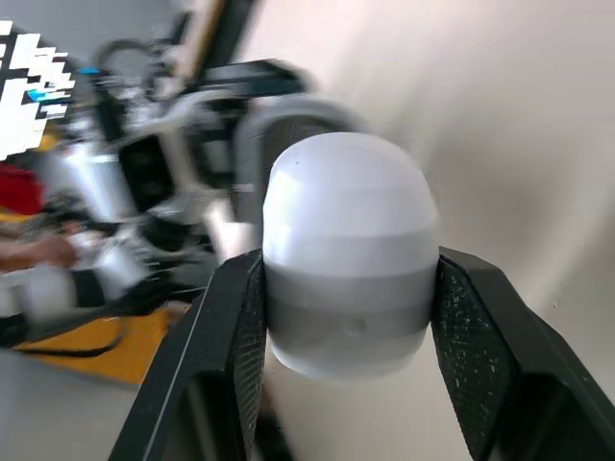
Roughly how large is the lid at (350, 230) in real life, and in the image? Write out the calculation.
Real size ≈ 5.9 cm
Endpoints: (350, 132), (350, 375)
Size in the image = 375 - 132 = 243 px
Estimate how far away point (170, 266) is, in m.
0.390
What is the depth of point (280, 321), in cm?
8.7
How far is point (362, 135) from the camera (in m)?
0.095
